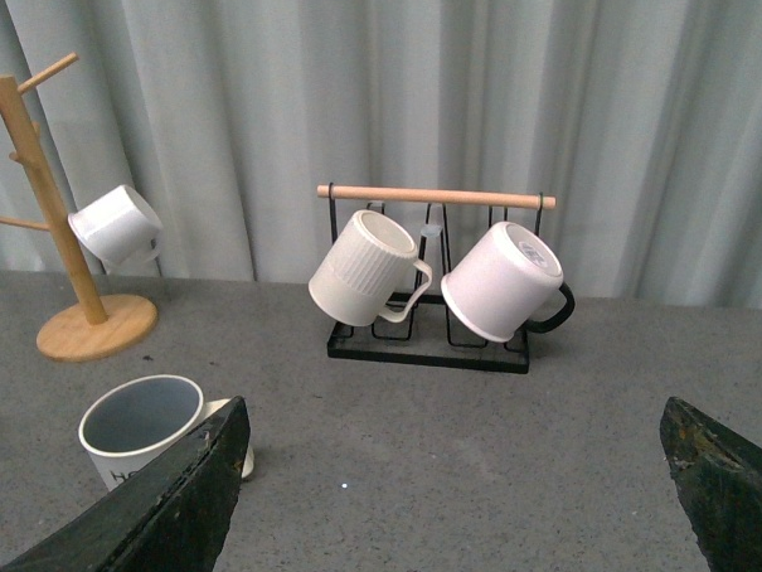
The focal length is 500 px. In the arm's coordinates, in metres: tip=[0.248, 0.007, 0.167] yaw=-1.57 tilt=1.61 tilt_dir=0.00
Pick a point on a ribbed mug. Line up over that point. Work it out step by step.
Ribbed mug: at (367, 272)
Spot straight below the gripper: below the image
Error right in the image ≈ -0.049 m
Error up in the image ≈ 0.366 m
Image right, in the arm's axes = (cos(yaw), sin(yaw)) = (cos(-1.57), sin(-1.57)) = (0.001, -1.000)
Image up, in the arm's axes = (-sin(yaw), cos(yaw)) = (1.000, 0.001)
Move = error right × image right + error up × image up = -0.049 × (0.001, -1.000) + 0.366 × (1.000, 0.001) = (0.366, 0.049) m
New position = tip + move = (0.248, 0.007) + (0.366, 0.049) = (0.614, 0.056) m
Length of the move = √(0.366² + 0.049²) = 0.369 m
Lined up before the move (within 0.02 m)? 0.369 ≥ 0.02, so no
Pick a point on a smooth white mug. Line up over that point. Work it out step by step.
Smooth white mug: at (504, 285)
Spot straight below the gripper: below the image
Error right in the image ≈ 0.080 m
Error up in the image ≈ 0.338 m
Image right, in the arm's axes = (cos(yaw), sin(yaw)) = (cos(-1.57), sin(-1.57)) = (0.001, -1.000)
Image up, in the arm's axes = (-sin(yaw), cos(yaw)) = (1.000, 0.001)
Move = error right × image right + error up × image up = 0.080 × (0.001, -1.000) + 0.338 × (1.000, 0.001) = (0.338, -0.080) m
New position = tip + move = (0.248, 0.007) + (0.338, -0.080) = (0.586, -0.073) m
Length of the move = √(0.338² + (-0.080)²) = 0.347 m
Lined up before the move (within 0.02 m)? 0.347 ≥ 0.02, so no
